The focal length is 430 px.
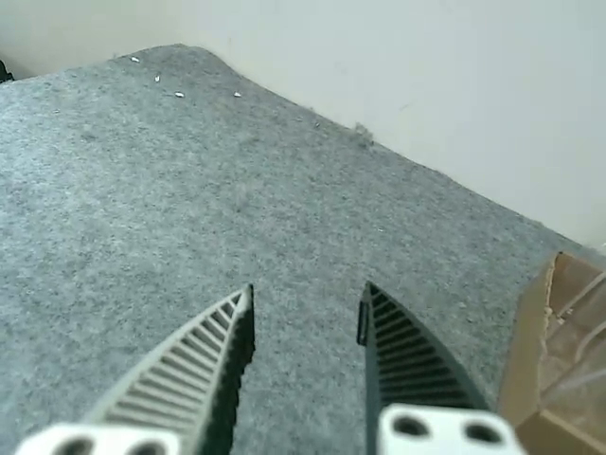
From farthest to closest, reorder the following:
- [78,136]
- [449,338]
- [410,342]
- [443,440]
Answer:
[78,136]
[449,338]
[410,342]
[443,440]

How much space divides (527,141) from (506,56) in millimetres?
81

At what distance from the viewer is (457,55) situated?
0.398 meters

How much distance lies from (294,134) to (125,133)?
0.165 meters

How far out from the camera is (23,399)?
20.8cm

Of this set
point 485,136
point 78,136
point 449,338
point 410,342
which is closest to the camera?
point 410,342

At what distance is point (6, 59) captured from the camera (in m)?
0.786

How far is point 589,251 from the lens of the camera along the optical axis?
1.366 ft

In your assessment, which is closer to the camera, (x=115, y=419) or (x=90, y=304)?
(x=115, y=419)

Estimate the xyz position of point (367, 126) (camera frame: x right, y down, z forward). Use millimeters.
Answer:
(73, -115, 475)

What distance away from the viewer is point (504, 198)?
435 mm

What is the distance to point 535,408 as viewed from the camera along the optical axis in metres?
0.209

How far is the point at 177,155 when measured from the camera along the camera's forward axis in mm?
377

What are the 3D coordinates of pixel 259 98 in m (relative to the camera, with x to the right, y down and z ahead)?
(-0.048, -0.152, 0.490)

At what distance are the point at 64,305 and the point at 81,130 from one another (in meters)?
0.189

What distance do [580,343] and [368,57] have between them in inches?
12.63

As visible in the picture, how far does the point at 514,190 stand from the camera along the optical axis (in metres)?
0.427

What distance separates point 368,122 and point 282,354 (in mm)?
302

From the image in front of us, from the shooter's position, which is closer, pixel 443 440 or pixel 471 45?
pixel 443 440

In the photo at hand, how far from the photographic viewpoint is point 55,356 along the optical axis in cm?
22.7

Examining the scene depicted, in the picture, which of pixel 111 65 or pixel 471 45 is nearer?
pixel 471 45

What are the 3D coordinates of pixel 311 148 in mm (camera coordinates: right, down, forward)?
(10, -84, 437)

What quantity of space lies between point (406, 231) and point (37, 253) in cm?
27.6
